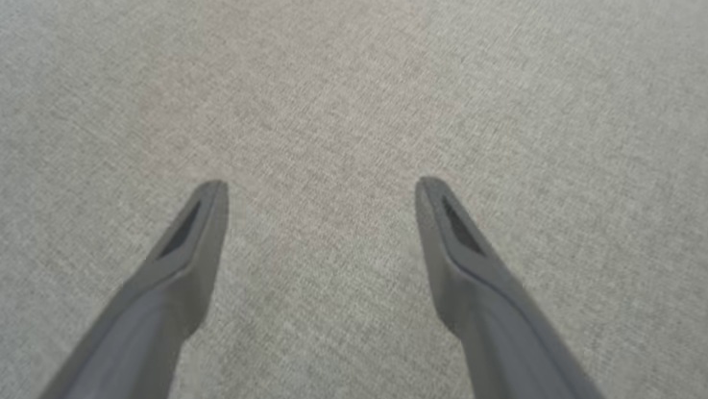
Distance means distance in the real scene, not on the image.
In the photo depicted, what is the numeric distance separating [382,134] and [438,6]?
0.09 metres

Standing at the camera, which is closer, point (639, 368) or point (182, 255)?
point (182, 255)

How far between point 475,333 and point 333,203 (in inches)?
3.48

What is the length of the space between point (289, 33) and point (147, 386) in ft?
0.56

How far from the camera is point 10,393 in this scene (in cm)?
13.1

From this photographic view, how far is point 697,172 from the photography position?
17.7cm

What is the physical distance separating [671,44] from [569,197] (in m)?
0.12

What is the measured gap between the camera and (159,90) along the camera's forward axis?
0.615 ft

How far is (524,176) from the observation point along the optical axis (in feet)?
0.56

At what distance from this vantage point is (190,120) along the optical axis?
18.0 cm

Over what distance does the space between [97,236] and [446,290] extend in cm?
12.2

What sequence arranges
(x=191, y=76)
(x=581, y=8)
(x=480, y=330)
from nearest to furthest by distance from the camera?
1. (x=480, y=330)
2. (x=191, y=76)
3. (x=581, y=8)

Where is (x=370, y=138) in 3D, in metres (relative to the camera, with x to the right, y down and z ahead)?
(0.006, -0.023, 0.177)

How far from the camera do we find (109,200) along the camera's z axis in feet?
0.53

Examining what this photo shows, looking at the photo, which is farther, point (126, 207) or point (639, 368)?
point (126, 207)

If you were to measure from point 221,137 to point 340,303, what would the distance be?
0.08 meters

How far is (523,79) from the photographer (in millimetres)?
199

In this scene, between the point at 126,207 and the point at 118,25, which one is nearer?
the point at 126,207

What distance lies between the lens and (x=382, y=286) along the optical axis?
0.15m

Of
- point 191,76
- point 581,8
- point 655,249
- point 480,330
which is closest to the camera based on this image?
point 480,330

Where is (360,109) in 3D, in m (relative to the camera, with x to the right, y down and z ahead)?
(0.003, -0.036, 0.184)

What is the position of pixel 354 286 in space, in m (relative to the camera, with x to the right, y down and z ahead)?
(0.000, 0.027, 0.147)

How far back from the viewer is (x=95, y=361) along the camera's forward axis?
0.218 ft
